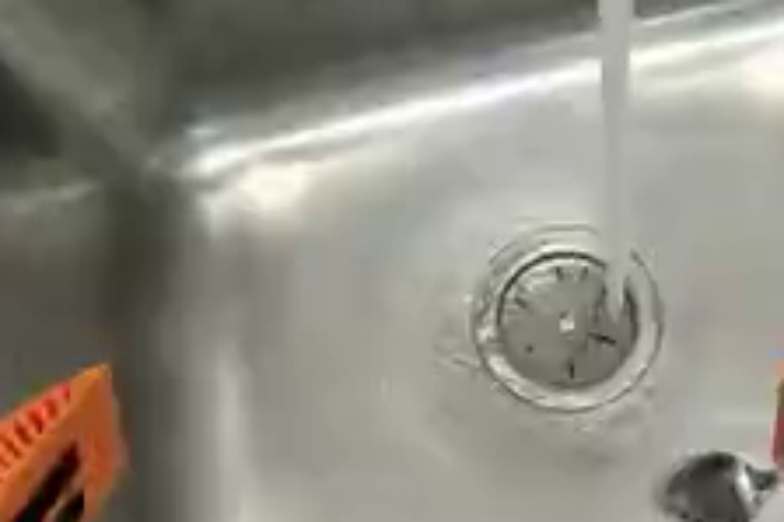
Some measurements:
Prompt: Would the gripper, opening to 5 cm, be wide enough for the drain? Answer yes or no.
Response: No

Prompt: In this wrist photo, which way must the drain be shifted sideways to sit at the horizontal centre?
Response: Left

